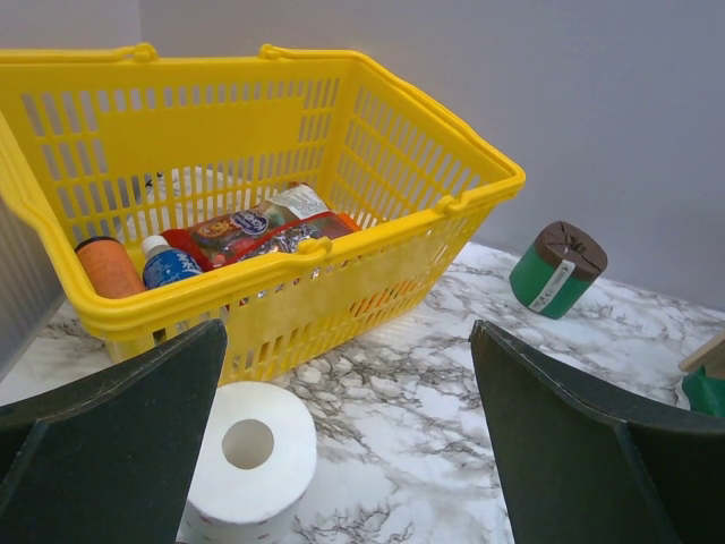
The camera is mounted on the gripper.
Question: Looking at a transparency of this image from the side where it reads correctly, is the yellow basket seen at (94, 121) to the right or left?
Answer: left

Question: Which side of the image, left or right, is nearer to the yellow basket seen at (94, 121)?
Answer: left

